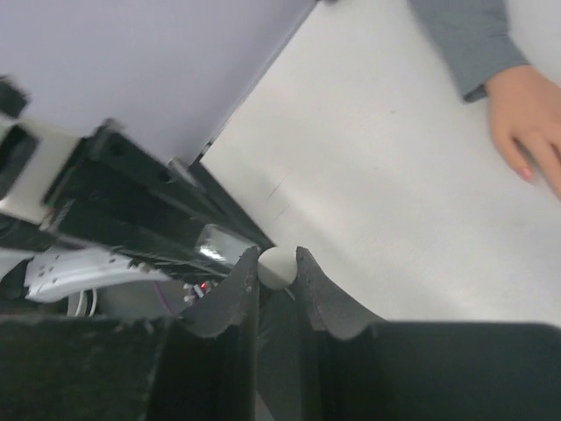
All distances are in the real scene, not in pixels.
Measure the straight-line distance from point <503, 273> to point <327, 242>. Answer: It comes to 22.1 centimetres.
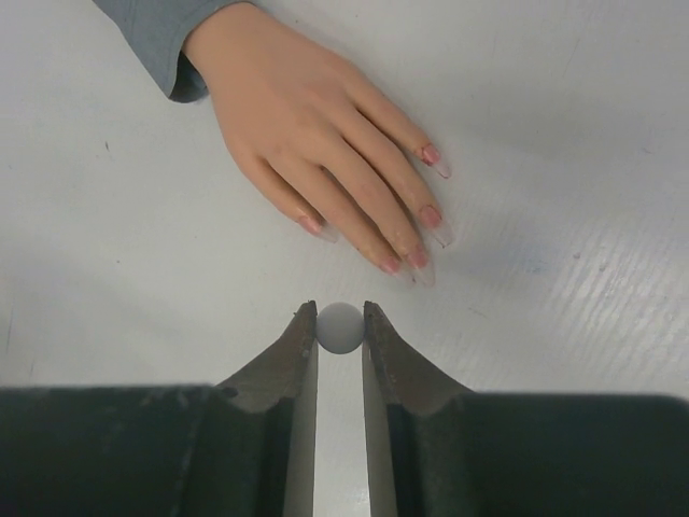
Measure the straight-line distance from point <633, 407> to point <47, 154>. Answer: It comes to 43.7 centimetres.
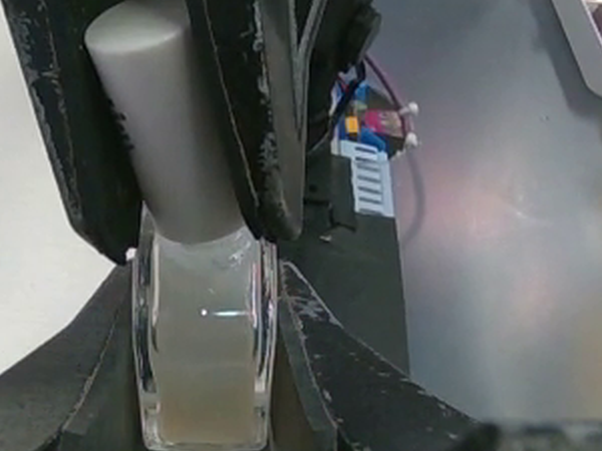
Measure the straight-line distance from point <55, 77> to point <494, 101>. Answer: It comes to 64.4 centimetres.
